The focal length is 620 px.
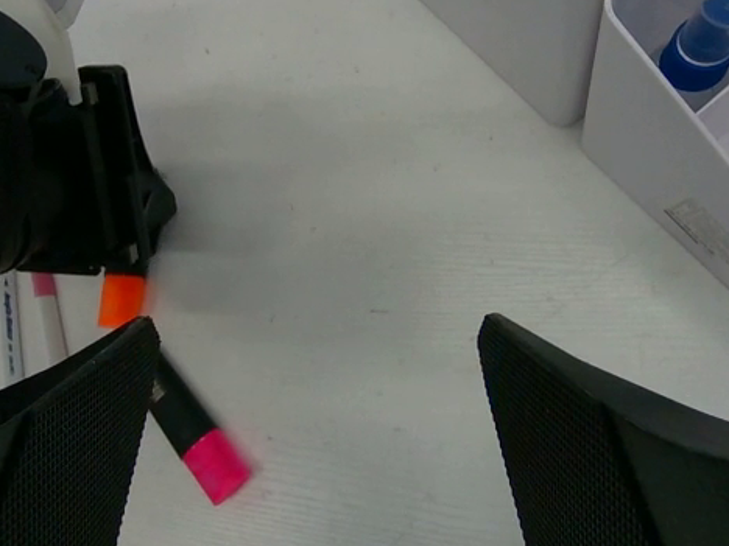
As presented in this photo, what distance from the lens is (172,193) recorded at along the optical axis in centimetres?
37.8

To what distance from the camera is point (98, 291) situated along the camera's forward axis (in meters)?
0.388

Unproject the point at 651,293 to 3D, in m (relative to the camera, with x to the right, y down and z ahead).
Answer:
(0.142, 0.010, 0.313)

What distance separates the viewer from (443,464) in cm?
32.2

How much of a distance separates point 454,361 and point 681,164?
145 millimetres

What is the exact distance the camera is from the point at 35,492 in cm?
8.8

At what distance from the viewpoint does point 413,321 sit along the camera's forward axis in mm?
338

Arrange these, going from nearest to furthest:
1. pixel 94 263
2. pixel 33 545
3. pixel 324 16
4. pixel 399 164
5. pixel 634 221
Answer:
pixel 33 545 < pixel 94 263 < pixel 634 221 < pixel 399 164 < pixel 324 16

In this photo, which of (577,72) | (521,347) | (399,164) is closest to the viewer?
(521,347)

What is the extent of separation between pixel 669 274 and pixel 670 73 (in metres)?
0.120

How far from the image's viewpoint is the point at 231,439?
0.351 m

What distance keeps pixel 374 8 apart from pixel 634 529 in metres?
0.355

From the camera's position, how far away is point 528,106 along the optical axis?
34.2cm

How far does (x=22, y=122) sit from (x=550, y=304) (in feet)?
0.835

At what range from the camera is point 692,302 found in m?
0.308

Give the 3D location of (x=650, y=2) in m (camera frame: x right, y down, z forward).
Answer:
(0.101, -0.096, 0.218)

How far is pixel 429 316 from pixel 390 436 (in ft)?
0.220

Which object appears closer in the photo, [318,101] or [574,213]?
[574,213]

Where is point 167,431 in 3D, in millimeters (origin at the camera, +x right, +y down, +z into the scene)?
(-113, 91, 347)

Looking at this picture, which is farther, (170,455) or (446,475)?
(170,455)

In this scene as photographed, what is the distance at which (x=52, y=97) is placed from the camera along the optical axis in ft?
0.791

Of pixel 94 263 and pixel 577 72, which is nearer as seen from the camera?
pixel 577 72

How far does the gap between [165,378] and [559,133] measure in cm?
26.2
